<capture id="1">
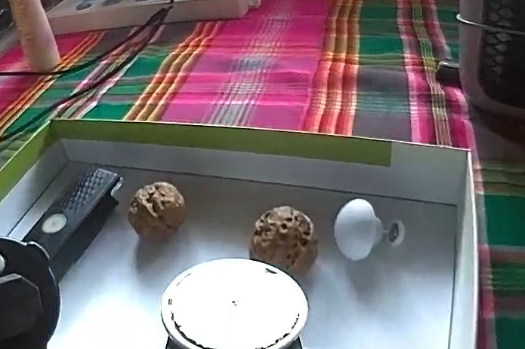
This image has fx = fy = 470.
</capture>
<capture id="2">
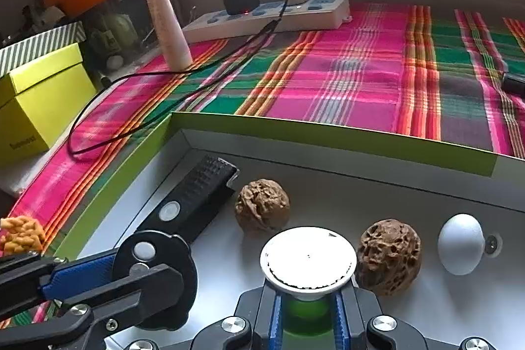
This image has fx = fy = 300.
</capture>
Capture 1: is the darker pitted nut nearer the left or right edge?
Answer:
left
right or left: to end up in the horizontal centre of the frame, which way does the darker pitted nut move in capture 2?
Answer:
left
